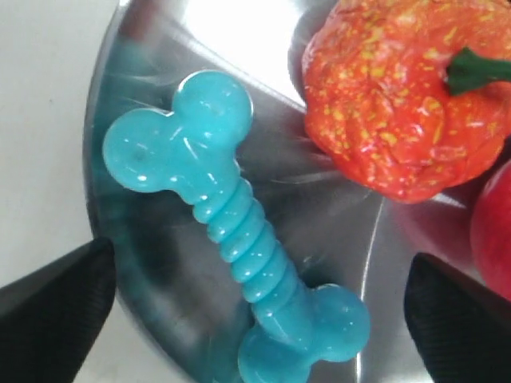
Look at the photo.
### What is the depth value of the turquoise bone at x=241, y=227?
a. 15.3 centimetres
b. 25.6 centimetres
a.

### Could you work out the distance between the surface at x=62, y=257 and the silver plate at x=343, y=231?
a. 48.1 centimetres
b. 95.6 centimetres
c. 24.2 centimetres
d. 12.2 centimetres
d.

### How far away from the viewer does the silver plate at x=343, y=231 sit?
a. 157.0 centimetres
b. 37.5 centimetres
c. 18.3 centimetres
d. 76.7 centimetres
c.

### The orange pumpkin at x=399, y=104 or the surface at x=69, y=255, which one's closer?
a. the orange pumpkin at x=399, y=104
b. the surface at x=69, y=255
b.

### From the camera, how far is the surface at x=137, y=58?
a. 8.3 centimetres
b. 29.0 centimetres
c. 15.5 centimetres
c.

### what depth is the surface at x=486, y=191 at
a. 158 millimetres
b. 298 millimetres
a.

